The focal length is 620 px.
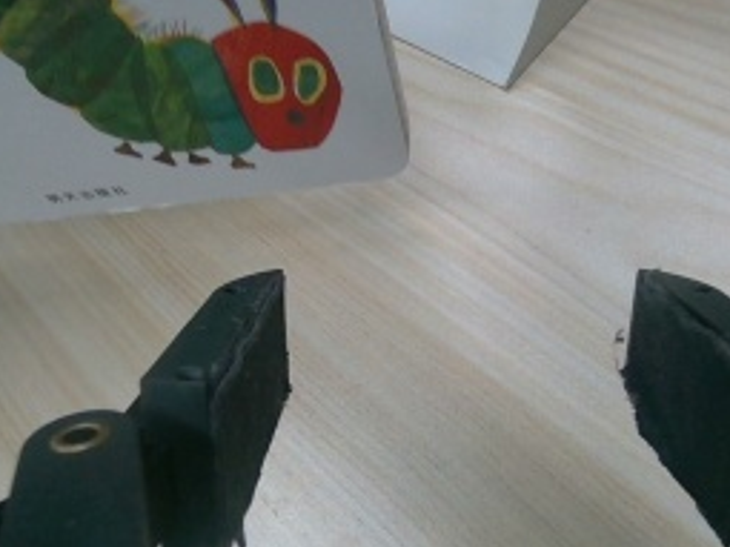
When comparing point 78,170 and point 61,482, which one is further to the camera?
point 78,170

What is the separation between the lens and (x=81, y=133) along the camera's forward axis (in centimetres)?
16.6

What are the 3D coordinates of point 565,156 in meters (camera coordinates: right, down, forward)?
(0.064, -0.038, 0.195)

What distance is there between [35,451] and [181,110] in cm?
11.0

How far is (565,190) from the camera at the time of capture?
190mm

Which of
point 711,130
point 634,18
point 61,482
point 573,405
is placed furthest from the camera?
point 634,18

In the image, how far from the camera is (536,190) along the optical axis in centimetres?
19.3

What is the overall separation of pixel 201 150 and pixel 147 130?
14 mm

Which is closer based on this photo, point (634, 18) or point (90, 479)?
point (90, 479)

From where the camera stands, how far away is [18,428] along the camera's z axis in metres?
0.21

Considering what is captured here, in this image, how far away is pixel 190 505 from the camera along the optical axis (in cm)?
7.3

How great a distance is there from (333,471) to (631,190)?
4.74 inches

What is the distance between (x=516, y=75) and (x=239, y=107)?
10.3 centimetres

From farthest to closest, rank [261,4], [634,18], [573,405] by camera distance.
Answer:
[634,18] > [573,405] > [261,4]

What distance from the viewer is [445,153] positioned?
0.21 metres

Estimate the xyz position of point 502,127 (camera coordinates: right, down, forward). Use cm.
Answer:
(4.6, -4.9, 20.6)

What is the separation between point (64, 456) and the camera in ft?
0.22

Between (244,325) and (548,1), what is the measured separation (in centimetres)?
16.7

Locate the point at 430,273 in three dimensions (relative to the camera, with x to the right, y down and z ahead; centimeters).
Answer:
(2.1, 0.0, 19.2)

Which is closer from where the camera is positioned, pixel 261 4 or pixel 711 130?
pixel 261 4

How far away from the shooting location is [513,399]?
168 mm

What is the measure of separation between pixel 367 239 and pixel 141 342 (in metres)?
0.08

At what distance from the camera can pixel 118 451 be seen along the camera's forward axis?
66 mm
